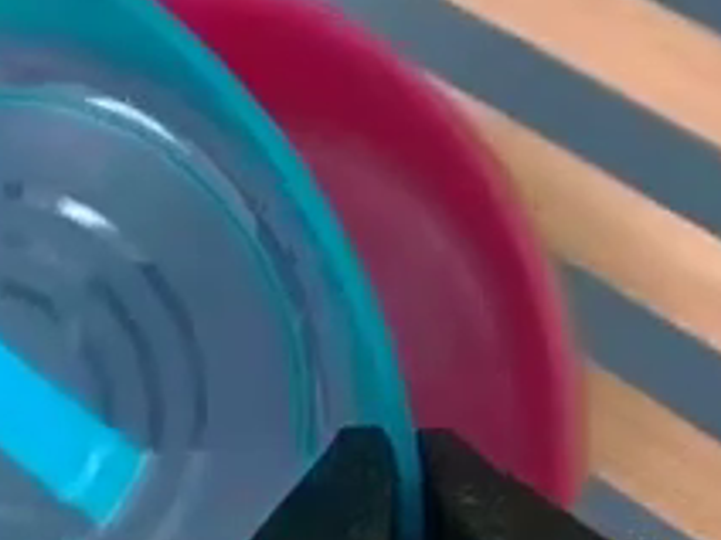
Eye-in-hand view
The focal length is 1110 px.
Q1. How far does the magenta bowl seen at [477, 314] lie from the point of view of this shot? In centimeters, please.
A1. 14.2

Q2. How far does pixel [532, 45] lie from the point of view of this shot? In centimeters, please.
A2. 19.2

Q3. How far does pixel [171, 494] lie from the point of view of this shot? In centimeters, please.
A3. 13.8

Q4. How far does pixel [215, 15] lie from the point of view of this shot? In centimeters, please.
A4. 15.0

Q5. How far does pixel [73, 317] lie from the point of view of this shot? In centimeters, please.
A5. 14.0

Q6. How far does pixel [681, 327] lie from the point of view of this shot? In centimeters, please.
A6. 18.3

